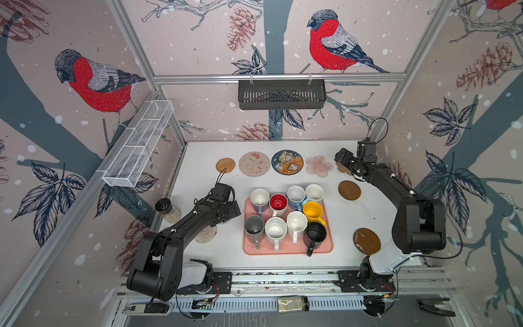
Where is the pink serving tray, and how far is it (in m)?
(309, 230), 0.860 m
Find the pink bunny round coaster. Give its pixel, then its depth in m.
(254, 164), 1.117 m
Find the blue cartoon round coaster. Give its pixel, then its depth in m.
(288, 162), 1.126 m
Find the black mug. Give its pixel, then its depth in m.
(314, 235), 0.848 m
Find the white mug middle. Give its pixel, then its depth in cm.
(297, 223), 88.6 cm
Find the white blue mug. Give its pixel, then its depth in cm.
(314, 192), 92.0 cm
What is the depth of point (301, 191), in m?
0.898
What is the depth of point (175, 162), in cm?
119.8
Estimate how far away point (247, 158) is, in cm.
114.5
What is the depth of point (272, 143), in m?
1.240
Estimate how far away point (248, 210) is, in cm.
93.5
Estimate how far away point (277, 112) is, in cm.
113.8
